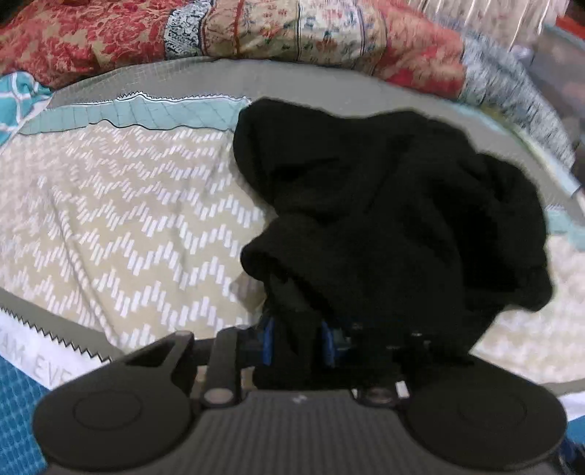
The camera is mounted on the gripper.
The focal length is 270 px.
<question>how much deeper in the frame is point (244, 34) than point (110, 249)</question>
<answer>~190 mm.</answer>
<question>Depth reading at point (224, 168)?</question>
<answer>~257 mm.</answer>
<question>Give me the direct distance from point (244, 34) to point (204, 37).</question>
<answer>~74 mm.</answer>
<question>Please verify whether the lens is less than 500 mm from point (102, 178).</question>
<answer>Yes.</answer>
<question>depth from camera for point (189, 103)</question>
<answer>~317 mm.</answer>
